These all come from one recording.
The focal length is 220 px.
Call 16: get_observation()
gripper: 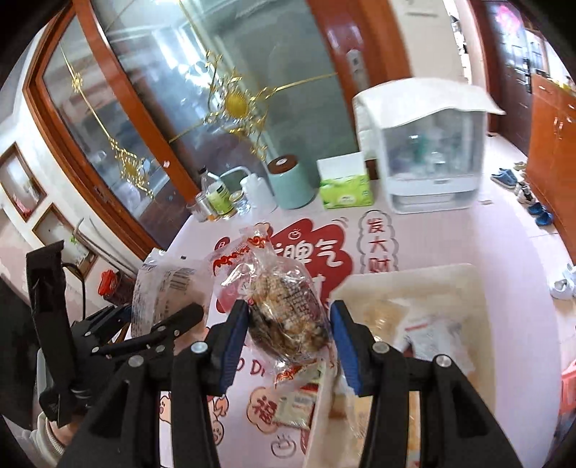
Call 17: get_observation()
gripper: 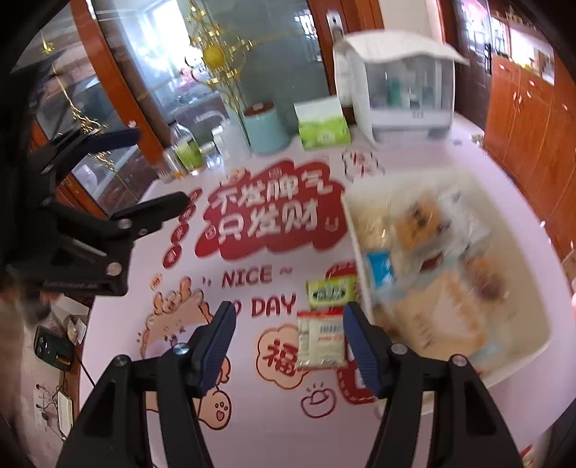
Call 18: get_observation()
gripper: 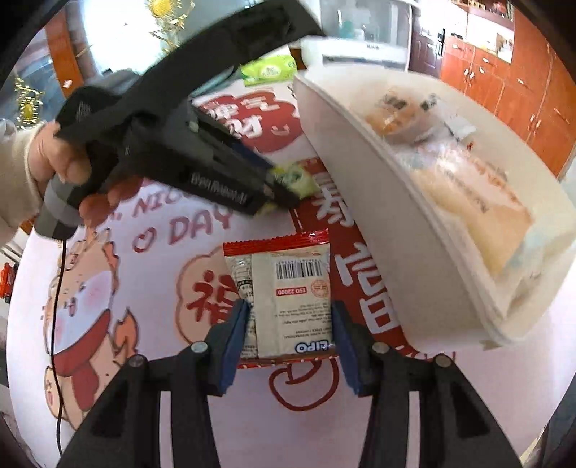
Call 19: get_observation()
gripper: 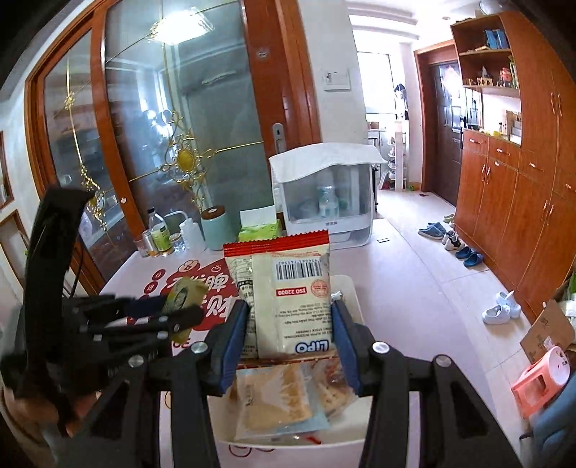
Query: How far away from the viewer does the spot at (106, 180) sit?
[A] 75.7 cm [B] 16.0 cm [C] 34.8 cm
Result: A
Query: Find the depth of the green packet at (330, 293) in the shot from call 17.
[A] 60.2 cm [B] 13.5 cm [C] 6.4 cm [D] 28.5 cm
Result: D
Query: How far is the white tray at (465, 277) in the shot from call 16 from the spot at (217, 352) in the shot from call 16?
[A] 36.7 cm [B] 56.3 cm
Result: A
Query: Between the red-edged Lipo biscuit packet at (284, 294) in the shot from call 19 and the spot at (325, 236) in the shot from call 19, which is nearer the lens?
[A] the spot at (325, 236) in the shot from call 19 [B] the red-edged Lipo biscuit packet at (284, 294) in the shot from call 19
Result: B
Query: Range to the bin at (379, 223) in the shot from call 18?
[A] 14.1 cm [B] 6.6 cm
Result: A
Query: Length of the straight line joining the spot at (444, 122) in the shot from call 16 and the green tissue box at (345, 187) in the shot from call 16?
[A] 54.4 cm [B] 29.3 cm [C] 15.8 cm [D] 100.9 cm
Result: B
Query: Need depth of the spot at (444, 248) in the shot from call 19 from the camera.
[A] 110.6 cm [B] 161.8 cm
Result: B
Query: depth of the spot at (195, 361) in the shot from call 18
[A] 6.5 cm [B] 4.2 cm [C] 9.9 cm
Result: A
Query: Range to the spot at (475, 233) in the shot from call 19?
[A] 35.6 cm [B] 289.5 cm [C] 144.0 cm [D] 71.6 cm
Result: C
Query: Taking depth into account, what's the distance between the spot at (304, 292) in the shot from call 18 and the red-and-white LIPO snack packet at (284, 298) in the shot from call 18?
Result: 1.2 cm
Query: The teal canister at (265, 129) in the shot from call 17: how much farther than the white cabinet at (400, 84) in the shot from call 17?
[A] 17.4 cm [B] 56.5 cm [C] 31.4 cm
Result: A
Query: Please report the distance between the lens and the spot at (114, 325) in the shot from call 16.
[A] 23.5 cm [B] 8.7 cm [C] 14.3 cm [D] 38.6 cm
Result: C
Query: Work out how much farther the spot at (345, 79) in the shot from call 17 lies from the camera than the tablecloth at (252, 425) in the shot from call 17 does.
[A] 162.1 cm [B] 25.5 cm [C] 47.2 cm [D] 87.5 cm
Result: B
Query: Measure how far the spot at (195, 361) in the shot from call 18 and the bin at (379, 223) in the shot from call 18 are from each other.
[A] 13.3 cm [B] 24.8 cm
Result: A
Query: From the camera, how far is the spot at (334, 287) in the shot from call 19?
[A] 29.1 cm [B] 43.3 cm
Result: B
